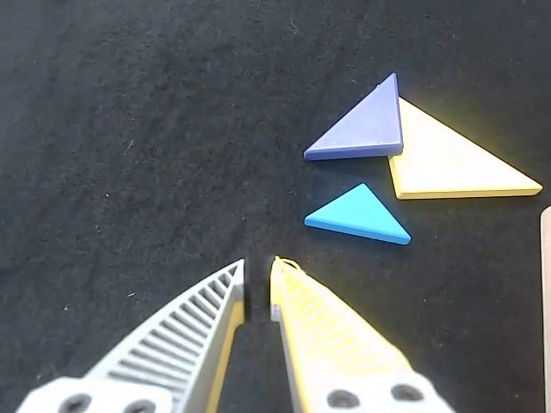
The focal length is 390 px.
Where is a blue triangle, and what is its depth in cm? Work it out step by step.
Position in the image: (358, 214)
Opposite edges: (356, 235), (366, 185)
Apparent size = √((366 − 356)² + (235 − 185)²) = 51 px
Actual size ≈ 2.5 cm
Distance = focal length × actual size ÷ apparent size = 390 × 2.5 ÷ 51 = 19.1 cm
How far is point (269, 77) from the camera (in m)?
0.23
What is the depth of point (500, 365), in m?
0.16
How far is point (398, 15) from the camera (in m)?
0.25
